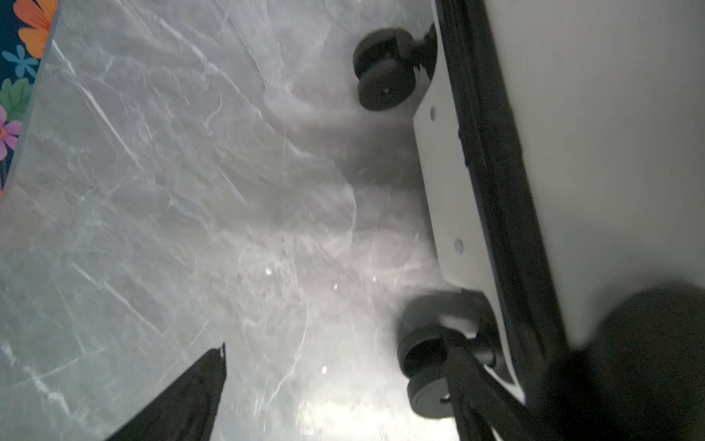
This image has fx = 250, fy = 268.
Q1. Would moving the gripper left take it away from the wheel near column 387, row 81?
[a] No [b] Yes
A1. [b] Yes

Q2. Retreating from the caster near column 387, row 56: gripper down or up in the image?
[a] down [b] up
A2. [a] down

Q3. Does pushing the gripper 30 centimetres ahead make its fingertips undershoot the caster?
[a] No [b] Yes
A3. [a] No

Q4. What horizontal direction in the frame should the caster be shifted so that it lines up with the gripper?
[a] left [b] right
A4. [a] left

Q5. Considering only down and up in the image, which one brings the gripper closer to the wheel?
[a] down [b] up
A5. [b] up

